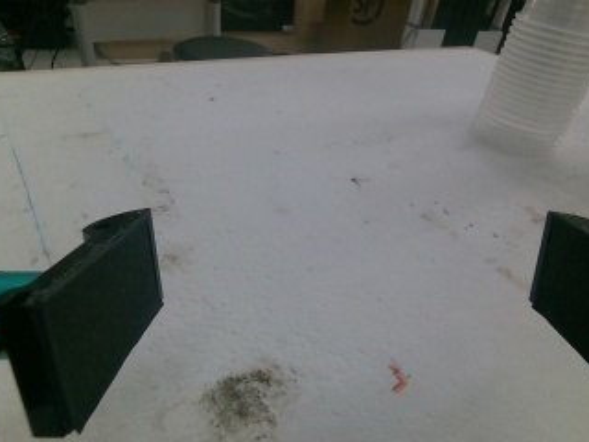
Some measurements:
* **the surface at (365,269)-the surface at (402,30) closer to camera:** the surface at (365,269)
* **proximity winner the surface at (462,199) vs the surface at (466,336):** the surface at (466,336)
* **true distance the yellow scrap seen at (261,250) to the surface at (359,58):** yellow scrap not visible
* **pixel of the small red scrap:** (398,376)
